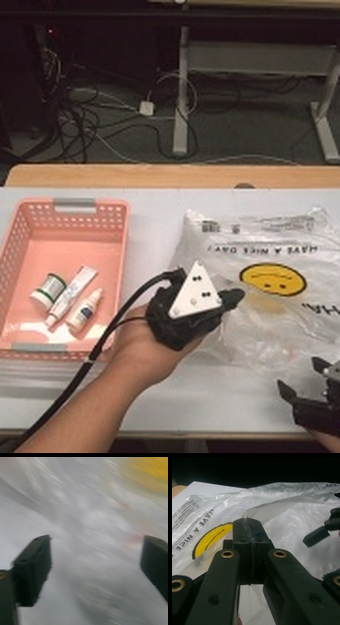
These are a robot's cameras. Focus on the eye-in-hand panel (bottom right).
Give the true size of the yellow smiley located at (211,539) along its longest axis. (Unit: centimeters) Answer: Probably 10.9 cm.
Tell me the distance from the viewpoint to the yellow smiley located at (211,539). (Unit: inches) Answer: Close to 12.8 in.
